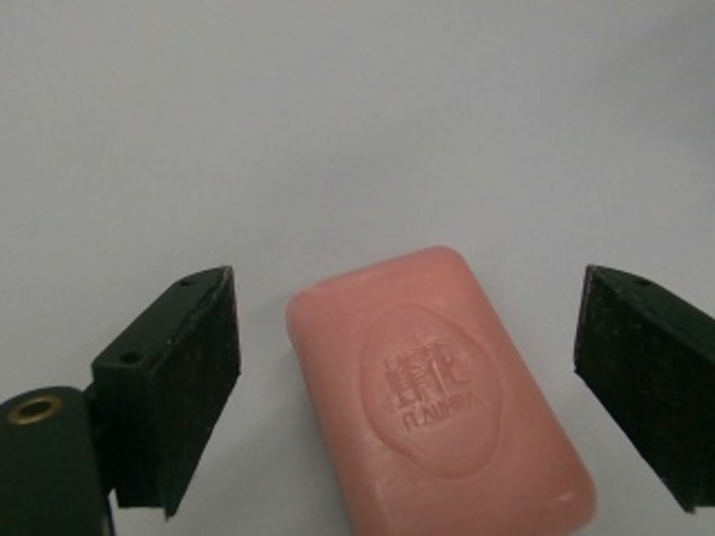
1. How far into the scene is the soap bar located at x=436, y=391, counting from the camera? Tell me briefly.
Relative to the camera, the soap bar located at x=436, y=391 sits at a depth of 11.2cm.
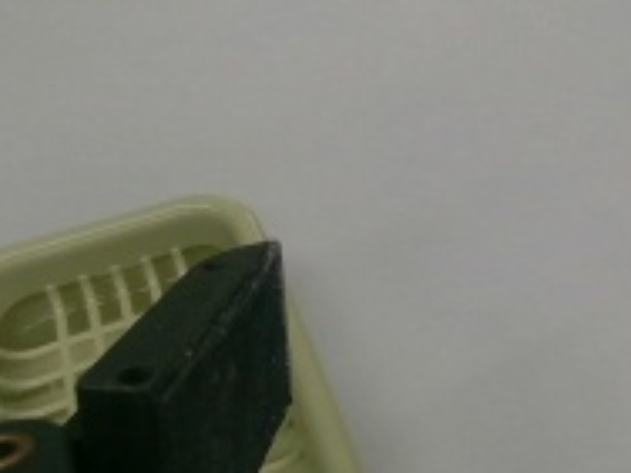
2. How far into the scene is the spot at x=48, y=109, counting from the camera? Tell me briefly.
Relative to the camera, the spot at x=48, y=109 sits at a depth of 31.4cm.
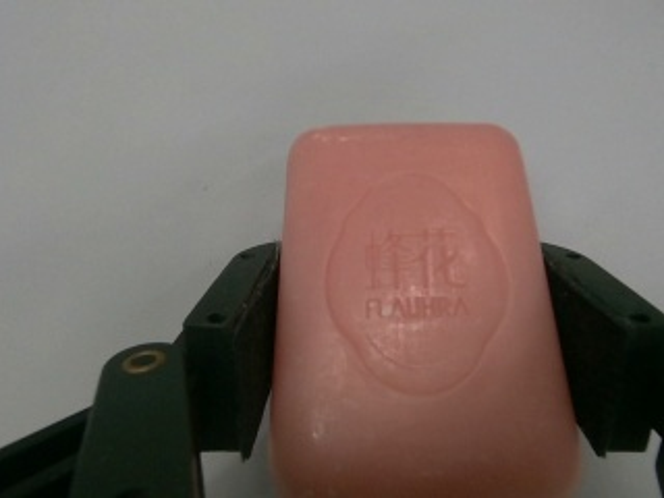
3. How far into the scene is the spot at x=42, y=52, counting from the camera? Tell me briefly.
Relative to the camera, the spot at x=42, y=52 sits at a depth of 15.8cm.
